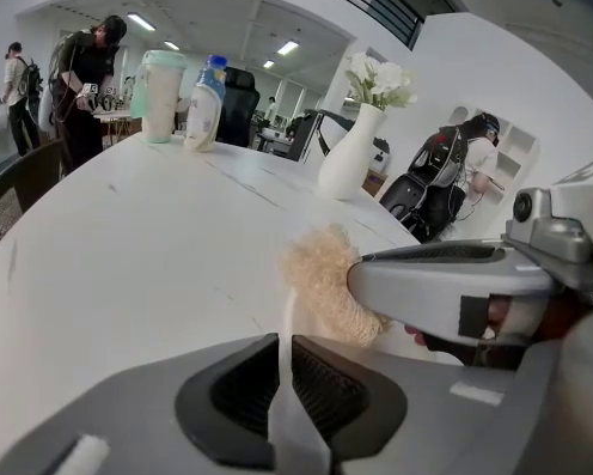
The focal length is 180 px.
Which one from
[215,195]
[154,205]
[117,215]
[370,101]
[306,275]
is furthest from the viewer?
[370,101]

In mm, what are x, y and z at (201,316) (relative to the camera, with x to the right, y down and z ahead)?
(-63, 53, 104)

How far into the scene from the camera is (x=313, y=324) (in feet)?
0.427

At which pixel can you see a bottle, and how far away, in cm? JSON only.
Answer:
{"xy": [206, 99], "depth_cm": 27.4}

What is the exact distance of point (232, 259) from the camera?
15.5 centimetres

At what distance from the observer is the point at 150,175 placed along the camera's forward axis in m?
0.207

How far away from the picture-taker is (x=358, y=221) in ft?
1.142

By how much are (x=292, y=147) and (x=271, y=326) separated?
2460 millimetres

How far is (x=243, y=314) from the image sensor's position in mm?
119

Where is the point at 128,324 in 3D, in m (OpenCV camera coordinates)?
(-0.103, 0.053, 0.077)

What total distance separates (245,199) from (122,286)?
186 millimetres

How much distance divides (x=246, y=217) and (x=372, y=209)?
14.02 inches

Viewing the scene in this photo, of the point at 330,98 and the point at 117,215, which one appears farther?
the point at 330,98

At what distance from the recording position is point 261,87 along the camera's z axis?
14.396 feet

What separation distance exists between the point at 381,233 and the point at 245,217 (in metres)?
0.275

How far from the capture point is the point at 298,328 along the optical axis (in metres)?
0.124

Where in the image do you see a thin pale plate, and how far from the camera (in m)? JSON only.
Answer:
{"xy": [287, 321], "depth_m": 0.128}

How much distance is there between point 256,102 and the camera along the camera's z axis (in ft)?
4.854

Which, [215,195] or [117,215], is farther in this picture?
[215,195]
